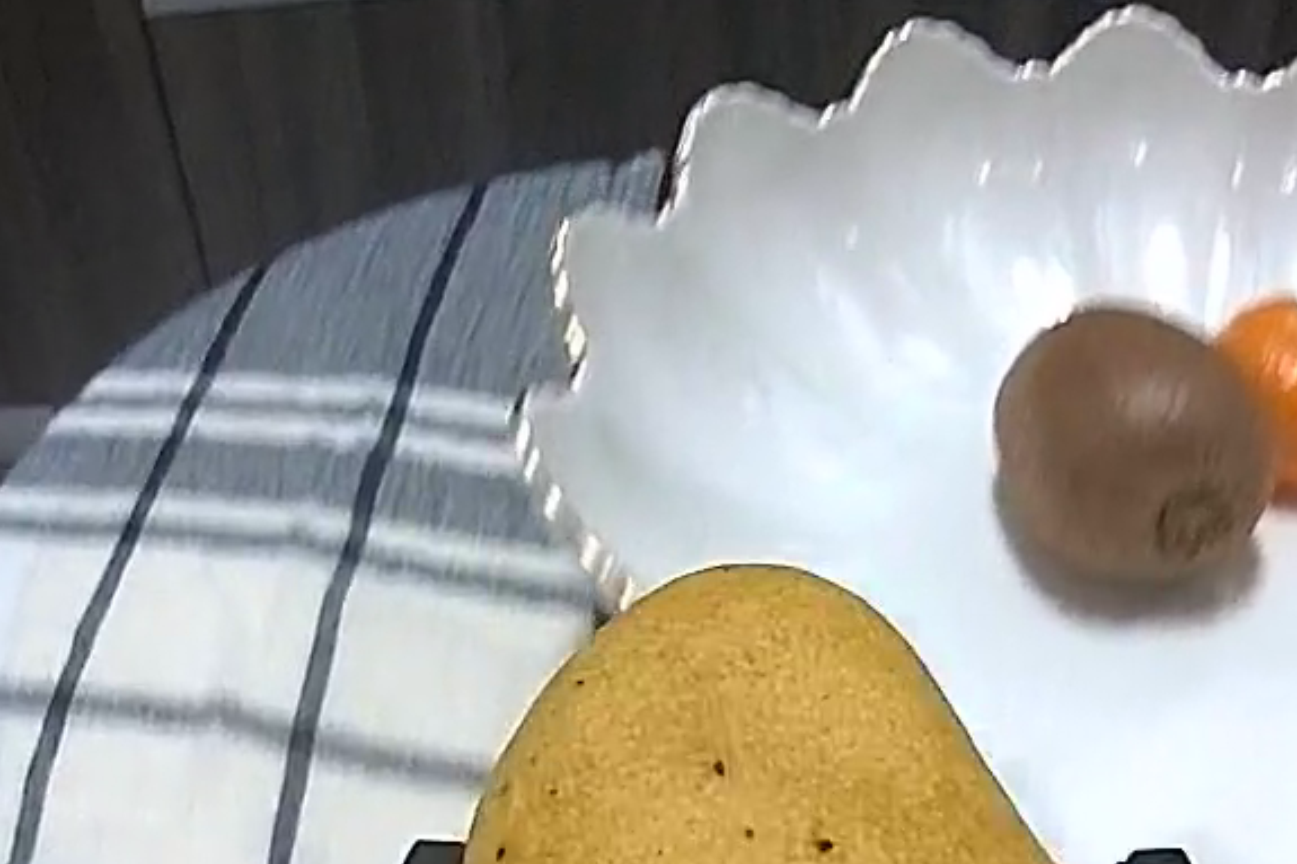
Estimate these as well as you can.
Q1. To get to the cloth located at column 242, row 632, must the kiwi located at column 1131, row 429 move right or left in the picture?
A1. Left.

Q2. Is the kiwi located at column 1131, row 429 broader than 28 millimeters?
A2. Yes.

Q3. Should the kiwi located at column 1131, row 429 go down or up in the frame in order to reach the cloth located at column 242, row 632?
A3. Down.

